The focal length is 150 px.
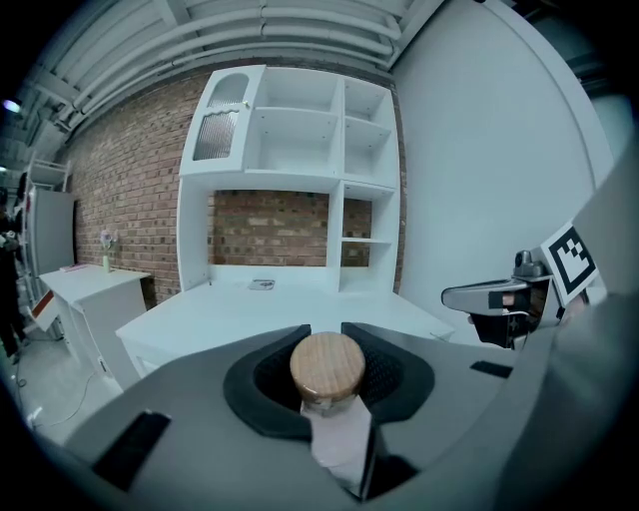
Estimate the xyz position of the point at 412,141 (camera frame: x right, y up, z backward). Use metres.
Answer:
(0.685, 0.840, -0.861)

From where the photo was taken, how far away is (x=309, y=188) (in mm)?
731

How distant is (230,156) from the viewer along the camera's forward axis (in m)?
0.481

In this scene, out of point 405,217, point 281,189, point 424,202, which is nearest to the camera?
point 281,189

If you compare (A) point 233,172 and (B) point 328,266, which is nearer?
(A) point 233,172

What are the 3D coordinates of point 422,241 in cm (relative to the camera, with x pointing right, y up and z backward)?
(66.6, 8.5, -87.2)

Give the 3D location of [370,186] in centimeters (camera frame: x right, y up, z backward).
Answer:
(22.3, 30.2, -61.7)

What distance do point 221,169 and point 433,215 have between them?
44.17 inches

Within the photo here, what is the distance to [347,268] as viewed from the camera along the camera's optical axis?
87.9 cm

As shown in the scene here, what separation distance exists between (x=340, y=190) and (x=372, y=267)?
477 millimetres

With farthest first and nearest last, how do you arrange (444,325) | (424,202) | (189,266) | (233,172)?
(424,202) → (189,266) → (233,172) → (444,325)

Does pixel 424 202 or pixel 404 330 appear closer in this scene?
pixel 404 330

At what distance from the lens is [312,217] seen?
0.893 metres

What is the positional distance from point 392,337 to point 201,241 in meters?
0.903

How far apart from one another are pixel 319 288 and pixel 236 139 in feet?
2.503

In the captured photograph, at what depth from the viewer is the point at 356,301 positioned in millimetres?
586

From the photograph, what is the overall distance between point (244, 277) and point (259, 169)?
61.8 centimetres

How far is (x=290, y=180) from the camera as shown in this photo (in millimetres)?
624

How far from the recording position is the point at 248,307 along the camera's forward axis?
48.7 cm

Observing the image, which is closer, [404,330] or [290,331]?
[290,331]

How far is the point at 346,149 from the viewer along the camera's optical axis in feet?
2.635

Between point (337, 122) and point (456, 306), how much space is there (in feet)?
2.647

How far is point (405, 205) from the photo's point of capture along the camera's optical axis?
40.02 inches
